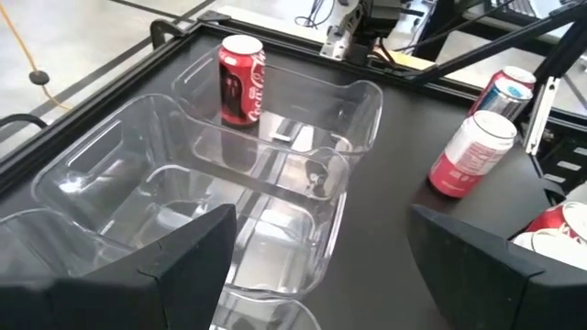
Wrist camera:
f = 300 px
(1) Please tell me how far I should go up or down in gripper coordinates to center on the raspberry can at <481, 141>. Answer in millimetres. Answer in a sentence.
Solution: The gripper's vertical error to the raspberry can at <481, 141>, expressed in its own frame, is 40 mm down.
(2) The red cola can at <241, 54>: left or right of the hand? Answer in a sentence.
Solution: Relative to the gripper, the red cola can at <241, 54> is on the left.
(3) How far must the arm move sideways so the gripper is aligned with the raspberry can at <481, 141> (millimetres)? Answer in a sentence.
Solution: The side offset from the fingertips to the raspberry can at <481, 141> works out to 224 mm to the right.
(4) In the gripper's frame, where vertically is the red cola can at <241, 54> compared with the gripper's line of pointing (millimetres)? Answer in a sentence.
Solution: In tool coordinates, the vertical delta from the gripper's pointing axis to the red cola can at <241, 54> is 64 mm up.
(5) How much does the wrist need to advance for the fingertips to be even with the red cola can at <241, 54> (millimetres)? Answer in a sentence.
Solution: Moving straight along its axis, the tool tip reaches the level of the red cola can at <241, 54> after 333 mm.
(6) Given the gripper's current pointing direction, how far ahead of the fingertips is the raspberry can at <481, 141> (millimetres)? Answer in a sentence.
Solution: To be level with the raspberry can at <481, 141>, the gripper must still advance 266 mm.
